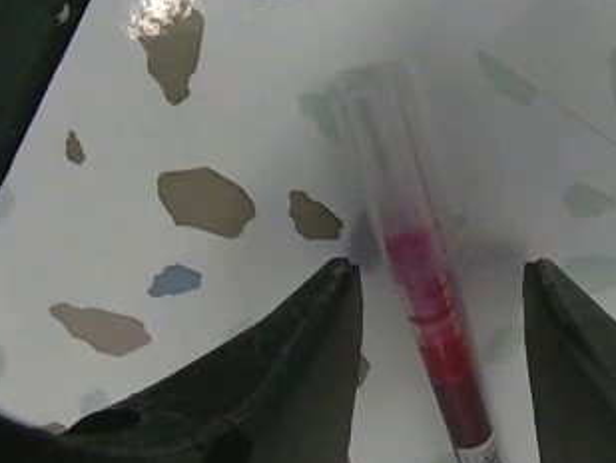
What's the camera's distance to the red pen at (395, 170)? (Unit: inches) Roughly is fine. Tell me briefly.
Somewhere near 6 inches.
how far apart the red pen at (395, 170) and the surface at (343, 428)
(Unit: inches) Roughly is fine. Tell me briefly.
2 inches
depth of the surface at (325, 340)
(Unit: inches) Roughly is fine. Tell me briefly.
Its depth is about 4 inches.
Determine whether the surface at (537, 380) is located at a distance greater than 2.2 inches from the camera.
Yep.
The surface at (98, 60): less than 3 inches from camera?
Nope.
